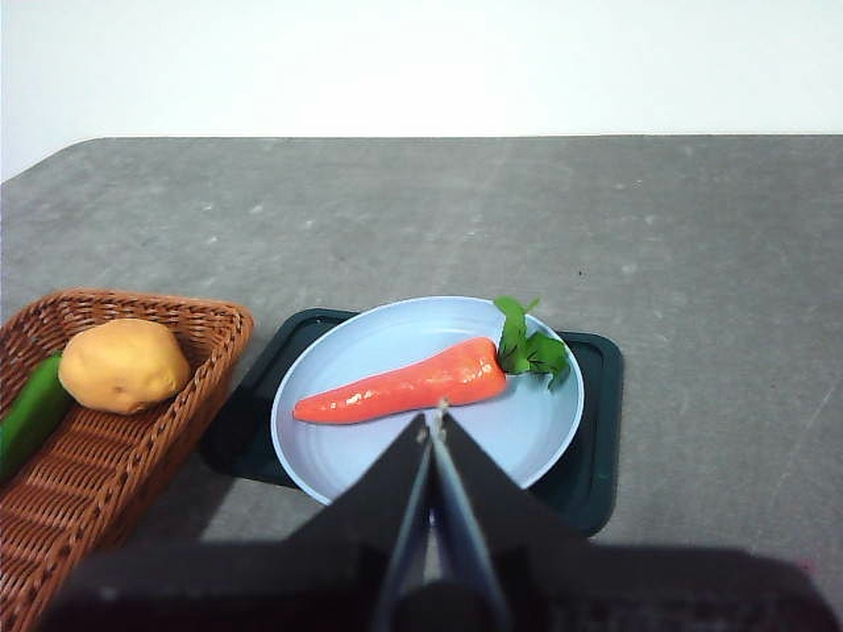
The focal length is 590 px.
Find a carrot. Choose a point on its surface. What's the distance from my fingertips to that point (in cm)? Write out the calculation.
Where the fingertips would meet: at (436, 456), depth ≈ 12.3 cm
Carrot: at (401, 385), depth ≈ 37.9 cm
Ahead = object depth - fingertip depth = 37.9 - 12.3 = 25.6 cm
Right of the fingertips ≈ -2.1 cm
Down from the fingertips ≈ 1.6 cm
Total distance = √(ahead² + right² + down²) = √(25.6² + (-2.1)² + 1.6²) = 25.7 cm
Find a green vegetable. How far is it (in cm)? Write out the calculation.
Pixel: (28, 411)
Edges: (12, 404), (52, 431)
Size in pixels = √((52 - 12)² + (431 - 404)²) = 48 px
Real size ≈ 3.0 cm
Depth = focal length · real size / size in pixels = 590 · 3.0 / 48 = 36.9 cm
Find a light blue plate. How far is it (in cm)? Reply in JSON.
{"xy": [528, 423], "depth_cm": 37.6}
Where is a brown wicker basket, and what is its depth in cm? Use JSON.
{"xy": [79, 487], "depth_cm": 37.4}
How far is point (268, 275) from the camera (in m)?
0.56
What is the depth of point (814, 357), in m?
0.40
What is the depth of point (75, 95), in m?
0.89
